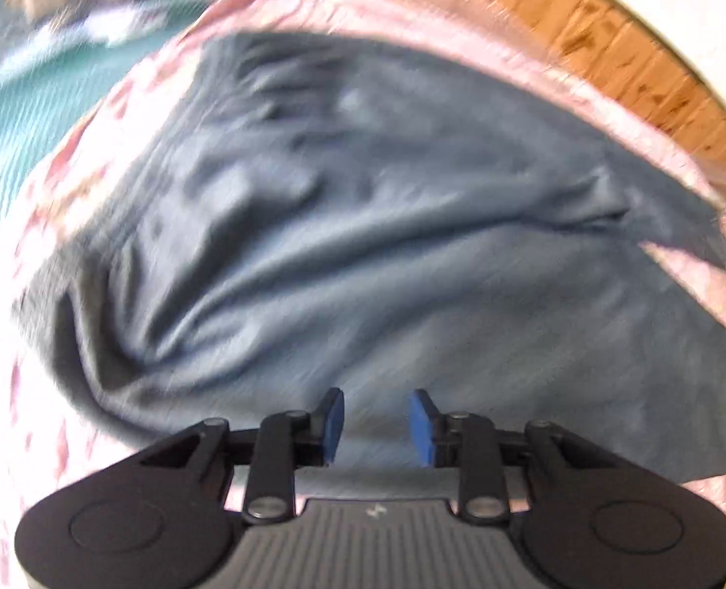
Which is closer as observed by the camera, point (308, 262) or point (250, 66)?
point (308, 262)

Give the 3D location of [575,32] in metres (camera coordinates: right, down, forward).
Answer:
(0.341, -0.441, 0.416)

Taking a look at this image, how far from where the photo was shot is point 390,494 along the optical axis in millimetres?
155

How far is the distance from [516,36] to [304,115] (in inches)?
16.28

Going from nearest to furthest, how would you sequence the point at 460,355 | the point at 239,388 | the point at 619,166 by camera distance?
the point at 239,388
the point at 460,355
the point at 619,166

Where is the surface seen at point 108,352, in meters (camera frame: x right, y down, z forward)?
(-0.128, 0.027, 0.152)

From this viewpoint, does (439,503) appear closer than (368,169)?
Yes

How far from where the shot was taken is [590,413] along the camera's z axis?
0.203 m

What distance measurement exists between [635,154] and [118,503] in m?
0.697

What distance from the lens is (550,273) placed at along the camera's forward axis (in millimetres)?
242

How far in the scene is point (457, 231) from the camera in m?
0.239

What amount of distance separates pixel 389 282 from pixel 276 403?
9.0 cm

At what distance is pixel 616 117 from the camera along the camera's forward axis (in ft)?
1.617

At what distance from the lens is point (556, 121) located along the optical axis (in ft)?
1.312

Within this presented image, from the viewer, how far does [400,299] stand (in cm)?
20.1

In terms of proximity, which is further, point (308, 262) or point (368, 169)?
point (368, 169)

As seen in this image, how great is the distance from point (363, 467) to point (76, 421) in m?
0.145

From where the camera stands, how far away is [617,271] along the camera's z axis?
26.7 centimetres

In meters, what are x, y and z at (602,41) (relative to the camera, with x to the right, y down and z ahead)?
(0.396, -0.439, 0.411)

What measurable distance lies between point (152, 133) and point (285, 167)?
11.8 centimetres

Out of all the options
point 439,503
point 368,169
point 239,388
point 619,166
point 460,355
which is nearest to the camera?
point 439,503

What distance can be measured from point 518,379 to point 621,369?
0.351ft

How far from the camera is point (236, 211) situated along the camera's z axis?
19.6cm
